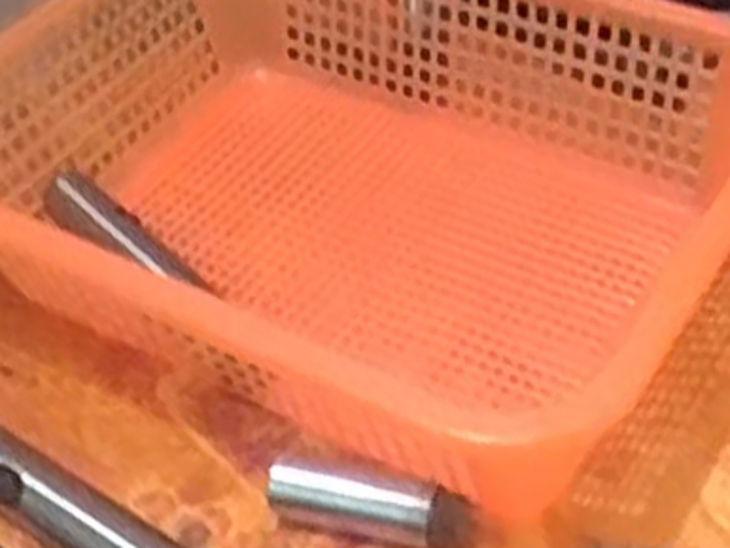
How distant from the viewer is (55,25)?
2.037ft

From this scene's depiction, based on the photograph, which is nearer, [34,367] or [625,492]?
[625,492]

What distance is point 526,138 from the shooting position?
2.059 ft

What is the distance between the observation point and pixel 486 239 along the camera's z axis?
604mm

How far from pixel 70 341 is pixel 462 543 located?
20.3 cm

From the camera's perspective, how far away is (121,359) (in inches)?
22.40

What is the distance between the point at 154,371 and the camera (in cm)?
56.2

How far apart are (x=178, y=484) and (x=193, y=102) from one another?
0.24 metres

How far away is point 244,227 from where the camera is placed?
0.62 meters

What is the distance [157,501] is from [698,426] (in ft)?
0.71

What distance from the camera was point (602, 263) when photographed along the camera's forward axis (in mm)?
584

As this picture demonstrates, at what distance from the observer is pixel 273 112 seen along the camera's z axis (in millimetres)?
676

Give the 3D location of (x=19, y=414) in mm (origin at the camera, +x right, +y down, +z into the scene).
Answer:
(-144, 59, 557)

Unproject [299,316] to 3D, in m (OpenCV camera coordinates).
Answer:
(-0.028, 0.019, 0.571)

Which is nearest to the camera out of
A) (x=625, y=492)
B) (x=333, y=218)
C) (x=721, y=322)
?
(x=625, y=492)

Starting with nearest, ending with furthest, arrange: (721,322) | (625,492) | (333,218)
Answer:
(625,492), (721,322), (333,218)

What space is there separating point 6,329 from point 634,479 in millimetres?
283

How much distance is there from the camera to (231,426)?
0.54m

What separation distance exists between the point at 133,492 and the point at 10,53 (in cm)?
21.4

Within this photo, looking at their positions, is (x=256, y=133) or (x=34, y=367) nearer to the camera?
(x=34, y=367)

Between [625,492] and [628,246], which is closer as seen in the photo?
[625,492]

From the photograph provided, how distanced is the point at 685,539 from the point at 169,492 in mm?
202

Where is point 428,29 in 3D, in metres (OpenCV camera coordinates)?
(0.031, -0.119, 0.635)
